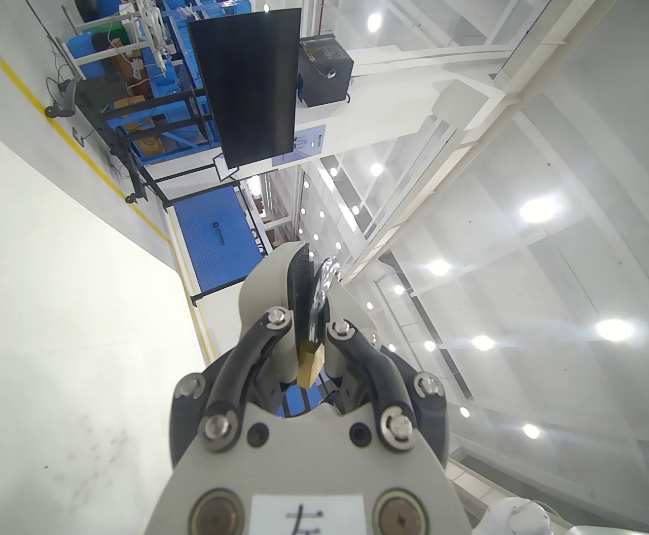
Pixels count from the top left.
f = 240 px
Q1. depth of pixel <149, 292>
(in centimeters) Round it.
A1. 48 centimeters.

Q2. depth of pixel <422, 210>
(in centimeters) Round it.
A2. 729 centimeters.

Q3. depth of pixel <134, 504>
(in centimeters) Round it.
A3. 24 centimeters.

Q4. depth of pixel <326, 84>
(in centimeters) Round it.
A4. 318 centimeters.

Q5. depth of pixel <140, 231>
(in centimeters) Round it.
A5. 231 centimeters.

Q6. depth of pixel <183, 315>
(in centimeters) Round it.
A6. 62 centimeters.

